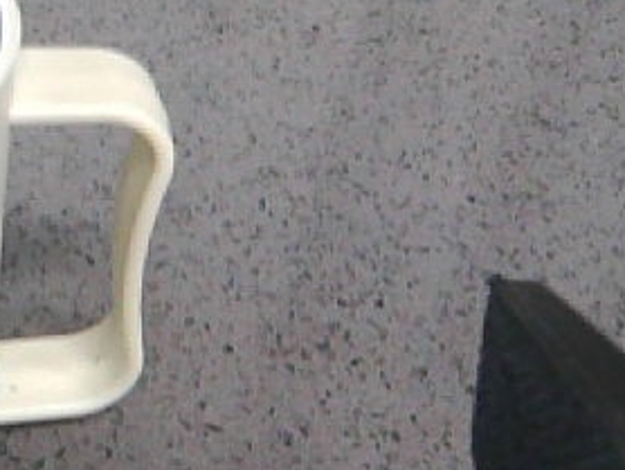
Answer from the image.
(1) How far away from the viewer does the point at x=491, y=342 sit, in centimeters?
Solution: about 11.3 cm
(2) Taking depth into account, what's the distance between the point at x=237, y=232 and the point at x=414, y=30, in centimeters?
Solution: about 12.3 cm
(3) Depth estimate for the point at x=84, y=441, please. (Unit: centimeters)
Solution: about 22.3 cm
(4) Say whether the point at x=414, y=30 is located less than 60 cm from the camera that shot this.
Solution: yes
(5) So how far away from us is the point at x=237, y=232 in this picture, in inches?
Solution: about 10.9 in
